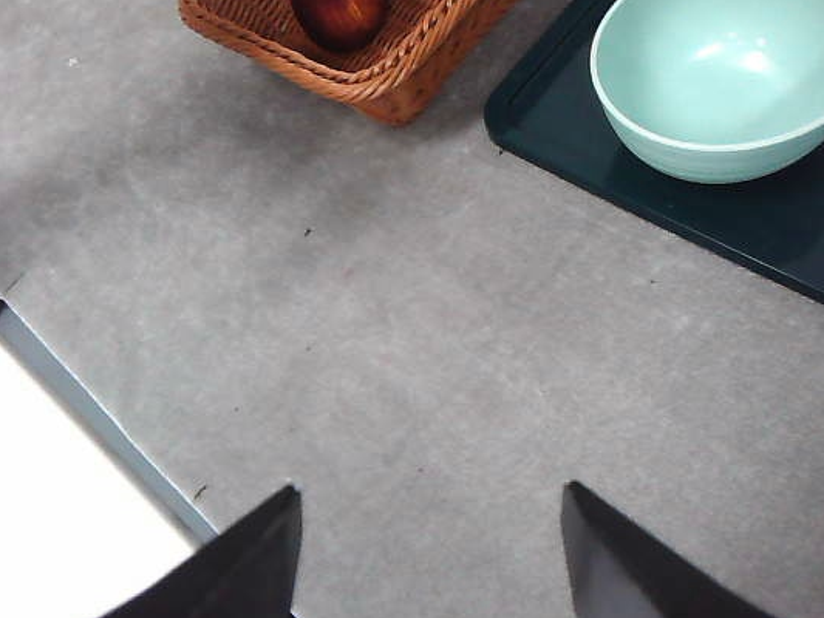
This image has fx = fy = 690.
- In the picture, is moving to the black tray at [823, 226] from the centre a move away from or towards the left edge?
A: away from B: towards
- A
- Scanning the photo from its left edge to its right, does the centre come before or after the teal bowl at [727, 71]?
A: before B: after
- A
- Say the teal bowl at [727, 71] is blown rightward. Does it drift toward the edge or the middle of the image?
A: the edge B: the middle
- A
